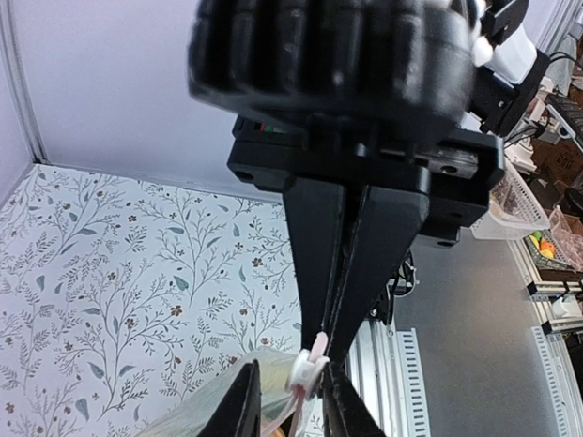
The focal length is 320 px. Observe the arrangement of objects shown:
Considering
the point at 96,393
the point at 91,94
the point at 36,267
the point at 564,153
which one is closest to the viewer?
the point at 96,393

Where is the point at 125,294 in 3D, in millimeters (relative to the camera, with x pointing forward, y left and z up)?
(449, 261, -121)

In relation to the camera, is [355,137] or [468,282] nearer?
[355,137]

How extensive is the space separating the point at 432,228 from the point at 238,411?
109mm

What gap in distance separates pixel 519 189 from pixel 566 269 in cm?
54.5

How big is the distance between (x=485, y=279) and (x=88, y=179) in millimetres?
899

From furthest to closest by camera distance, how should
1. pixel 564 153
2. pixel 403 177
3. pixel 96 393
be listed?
pixel 564 153, pixel 96 393, pixel 403 177

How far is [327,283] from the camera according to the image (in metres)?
0.100

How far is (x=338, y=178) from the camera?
0.099 meters

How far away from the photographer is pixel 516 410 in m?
0.419

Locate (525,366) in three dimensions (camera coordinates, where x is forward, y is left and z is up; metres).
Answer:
(0.486, -0.476, -0.304)

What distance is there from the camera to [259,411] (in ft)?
0.289

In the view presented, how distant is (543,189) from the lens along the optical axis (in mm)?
2656

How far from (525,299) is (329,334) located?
2.479 feet

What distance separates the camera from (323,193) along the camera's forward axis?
99 millimetres

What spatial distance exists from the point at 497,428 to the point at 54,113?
3.515ft

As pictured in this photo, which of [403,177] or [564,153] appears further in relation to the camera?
[564,153]

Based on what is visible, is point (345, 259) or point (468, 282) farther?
point (468, 282)

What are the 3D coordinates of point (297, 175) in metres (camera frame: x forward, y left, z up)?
(0.105, -0.002, 0.014)

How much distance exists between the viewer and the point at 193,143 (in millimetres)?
616

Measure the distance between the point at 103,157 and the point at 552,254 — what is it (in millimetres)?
1488

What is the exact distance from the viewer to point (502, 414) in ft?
1.354

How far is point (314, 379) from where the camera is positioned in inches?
3.92
